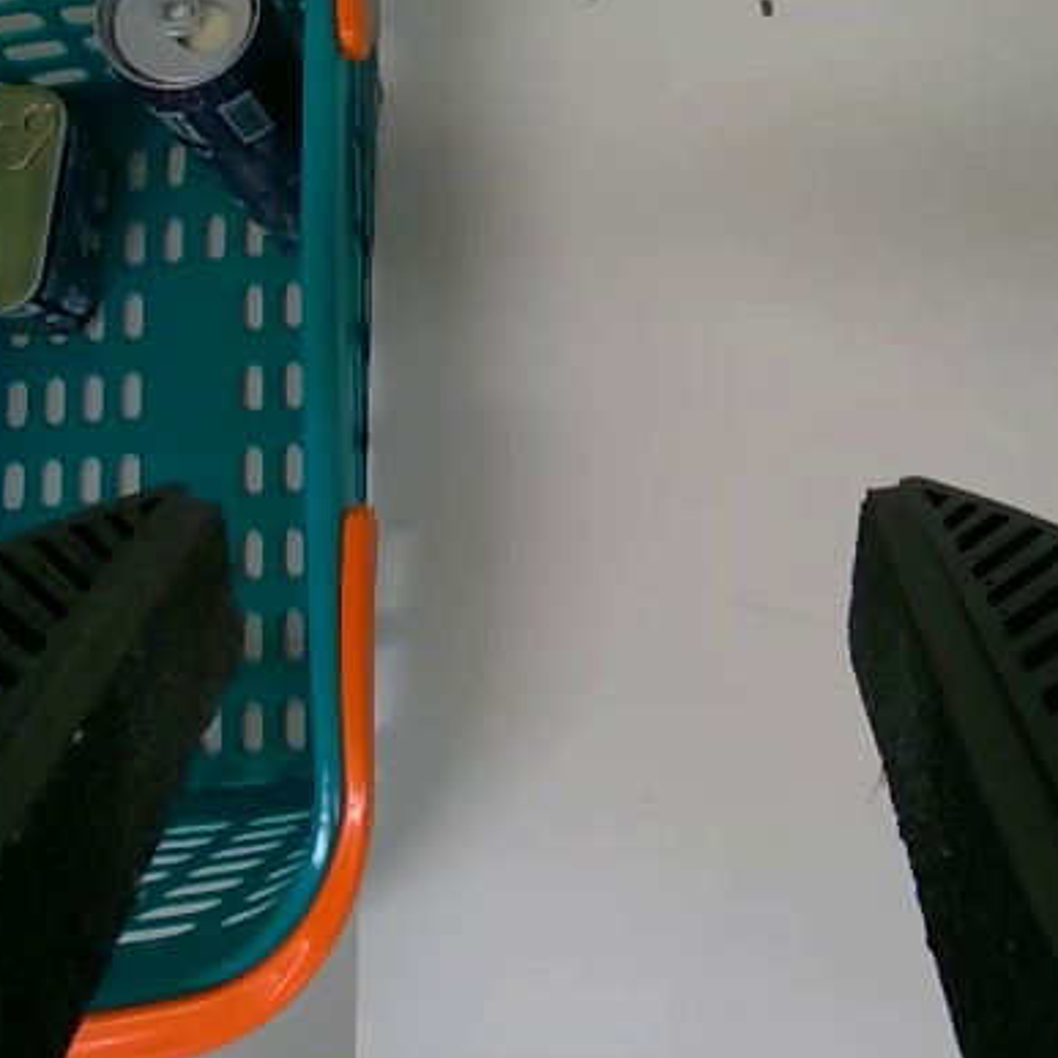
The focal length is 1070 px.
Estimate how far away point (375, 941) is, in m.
0.304
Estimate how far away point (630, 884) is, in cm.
30.3
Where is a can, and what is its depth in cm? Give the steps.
Location: (187, 23)
Edge pixels: (173, 131), (286, 32)
Apparent size = √((286 − 173)² + (131 − 32)²) = 150 px
Physical size ≈ 5.1 cm
Depth = focal length × physical size ÷ apparent size = 1070 × 5.1 ÷ 150 = 36.4 cm
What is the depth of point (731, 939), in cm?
29.9
